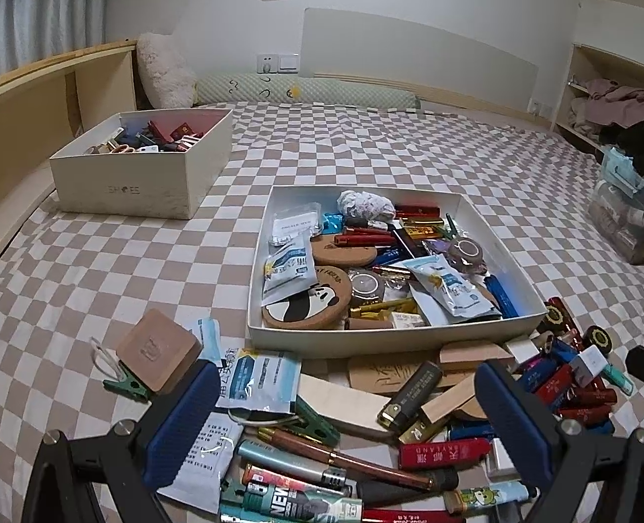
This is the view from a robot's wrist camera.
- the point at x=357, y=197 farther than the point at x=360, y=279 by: 5 inches
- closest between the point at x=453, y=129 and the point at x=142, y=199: the point at x=142, y=199
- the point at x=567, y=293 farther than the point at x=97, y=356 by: 5 inches
